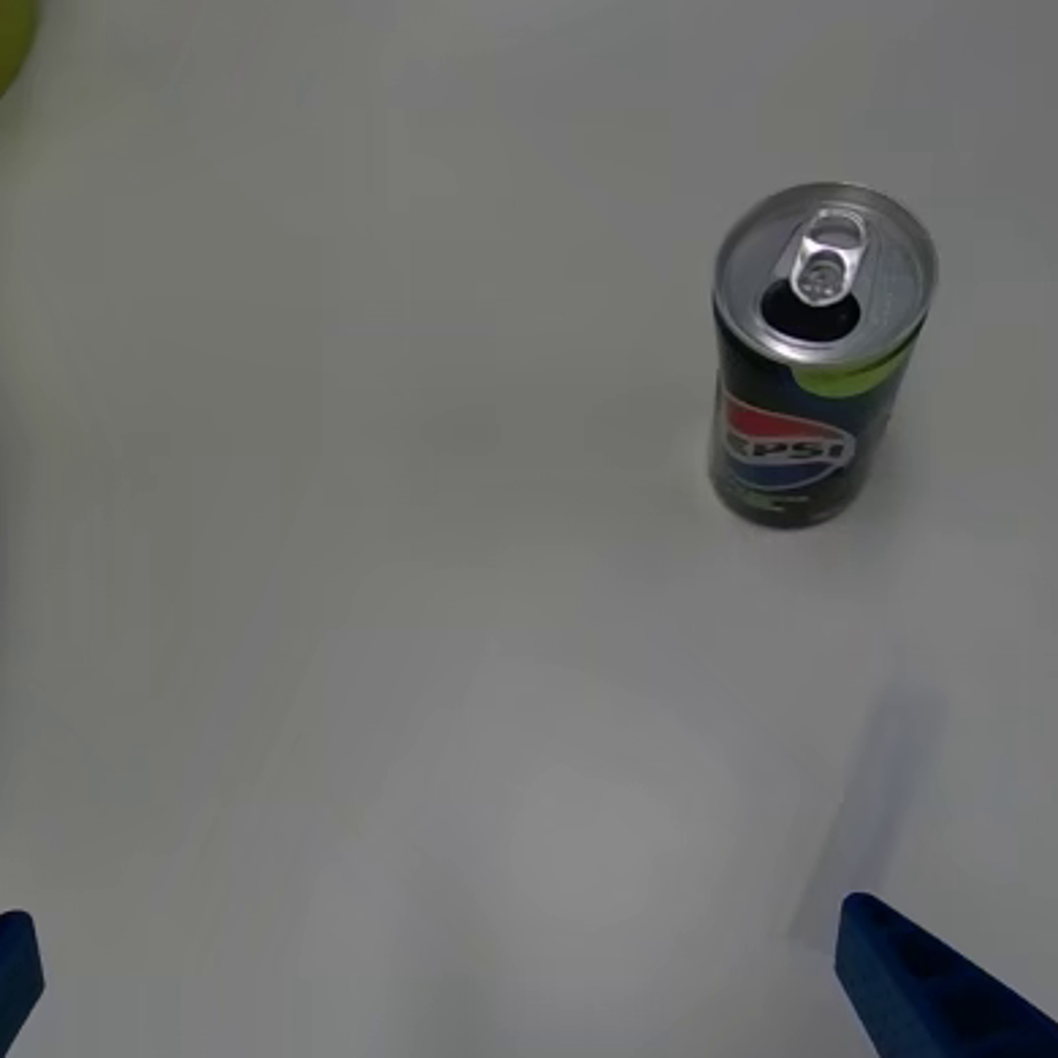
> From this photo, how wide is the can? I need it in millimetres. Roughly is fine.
Approximately 47 mm.
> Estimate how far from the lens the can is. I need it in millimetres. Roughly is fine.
Approximately 251 mm.
